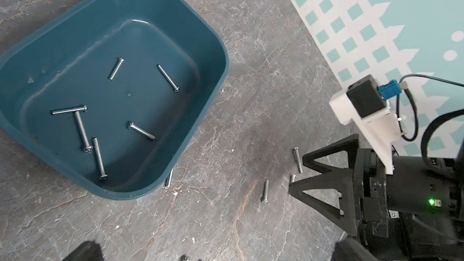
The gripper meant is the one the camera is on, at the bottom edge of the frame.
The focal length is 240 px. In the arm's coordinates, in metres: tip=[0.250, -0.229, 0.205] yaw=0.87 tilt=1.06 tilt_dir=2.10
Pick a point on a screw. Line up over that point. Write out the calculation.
Screw: pixel (185, 258)
Where the gripper would land: (114, 258)
Gap right in the picture ~ 0.076 m
Gap up in the picture ~ 0.000 m
Picture right, in the arm's axes = (cos(yaw), sin(yaw)) = (cos(0.87), sin(0.87)) = (0.645, 0.764)
Picture up, in the arm's axes = (-sin(yaw), cos(yaw)) = (-0.764, 0.645)
Move = gap right * picture right + gap up * picture up = 0.076 * (0.645, 0.764) + 0.000 * (-0.764, 0.645) = (0.049, 0.058) m
New position = tip + move = (0.250, -0.229) + (0.049, 0.058) = (0.299, -0.171) m
Length of the move = sqrt(0.049**2 + 0.058**2) = 0.076 m
Lined up before the move (within 0.02 m)? 0.076 >= 0.02, so no
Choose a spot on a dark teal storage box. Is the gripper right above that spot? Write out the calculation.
Dark teal storage box: pixel (136, 23)
Where the gripper would land: (114, 258)
Gap right in the picture ~ -0.024 m (as if seen from straight overhead; perspective puts the point's pixel right of the landing spot)
Gap up in the picture ~ 0.277 m
Picture right, in the arm's axes = (cos(yaw), sin(yaw)) = (cos(0.87), sin(0.87)) = (0.645, 0.764)
Picture up, in the arm's axes = (-sin(yaw), cos(yaw)) = (-0.764, 0.645)
Move = gap right * picture right + gap up * picture up = -0.024 * (0.645, 0.764) + 0.277 * (-0.764, 0.645) = (-0.227, 0.160) m
New position = tip + move = (0.250, -0.229) + (-0.227, 0.160) = (0.023, -0.069) m
Length of the move = sqrt((-0.227)**2 + 0.160**2) = 0.278 m
Lined up (within 0.02 m)? 0.278 >= 0.02, so no
